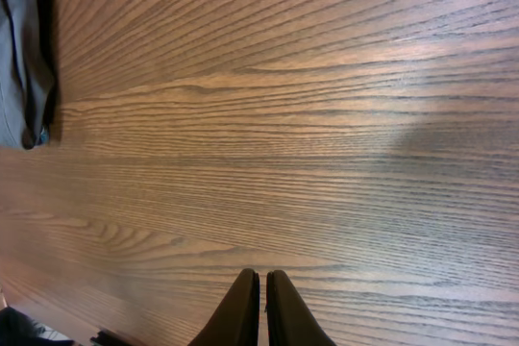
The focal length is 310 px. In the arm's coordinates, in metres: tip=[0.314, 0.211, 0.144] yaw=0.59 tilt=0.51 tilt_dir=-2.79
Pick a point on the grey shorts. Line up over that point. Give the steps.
Grey shorts: pixel (0, 71)
Spot straight below the gripper: (364, 162)
Offset right in the image ≈ -0.368 m
Offset up in the image ≈ 0.061 m
Image right, in the arm's axes = (cos(yaw), sin(yaw)) = (cos(0.59), sin(0.59)) = (0.831, 0.556)
Image up, in the arm's axes = (-sin(yaw), cos(yaw)) = (-0.556, 0.831)
Move = offset right * image right + offset up * image up = -0.368 * (0.831, 0.556) + 0.061 * (-0.556, 0.831) = (-0.340, -0.154) m
New position = tip + move = (0.314, 0.211) + (-0.340, -0.154) = (-0.026, 0.057) m
Length of the move = sqrt((-0.340)^2 + (-0.154)^2) = 0.373 m
Lined up to begin with (within 0.02 m)? 0.373 >= 0.02, so no
